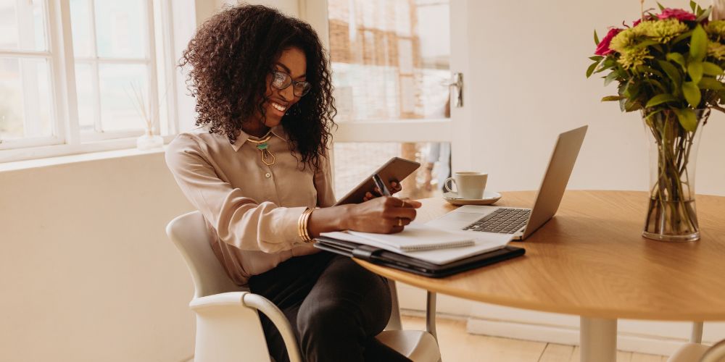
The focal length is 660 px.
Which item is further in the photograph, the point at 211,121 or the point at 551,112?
the point at 551,112

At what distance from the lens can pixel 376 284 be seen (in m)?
1.50

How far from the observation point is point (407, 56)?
3062 millimetres

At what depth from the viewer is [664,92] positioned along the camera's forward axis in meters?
1.20

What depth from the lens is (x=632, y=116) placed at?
2.54m

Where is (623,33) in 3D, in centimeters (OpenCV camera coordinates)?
(47, -27, 120)

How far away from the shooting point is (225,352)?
4.75 feet

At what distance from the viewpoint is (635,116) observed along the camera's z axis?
8.33ft

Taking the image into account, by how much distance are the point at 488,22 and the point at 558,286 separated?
1899mm

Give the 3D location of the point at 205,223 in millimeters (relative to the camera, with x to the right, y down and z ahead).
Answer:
(-387, 105, 1637)

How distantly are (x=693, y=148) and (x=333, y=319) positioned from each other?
0.76 metres

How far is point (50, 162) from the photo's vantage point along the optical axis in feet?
6.81

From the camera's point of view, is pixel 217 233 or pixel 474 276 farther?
pixel 217 233

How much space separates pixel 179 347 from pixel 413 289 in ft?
3.75

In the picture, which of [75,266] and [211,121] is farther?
[75,266]

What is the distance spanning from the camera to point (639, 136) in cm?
254

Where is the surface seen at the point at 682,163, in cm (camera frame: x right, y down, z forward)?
(60, -3, 125)

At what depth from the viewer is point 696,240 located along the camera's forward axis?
1283 millimetres

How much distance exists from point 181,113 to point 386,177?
153 centimetres

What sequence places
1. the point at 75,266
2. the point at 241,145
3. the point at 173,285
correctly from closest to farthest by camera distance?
the point at 241,145 < the point at 75,266 < the point at 173,285

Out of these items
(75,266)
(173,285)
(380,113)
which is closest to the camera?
(75,266)

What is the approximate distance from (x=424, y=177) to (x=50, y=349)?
5.75ft

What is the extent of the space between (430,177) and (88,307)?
1609mm
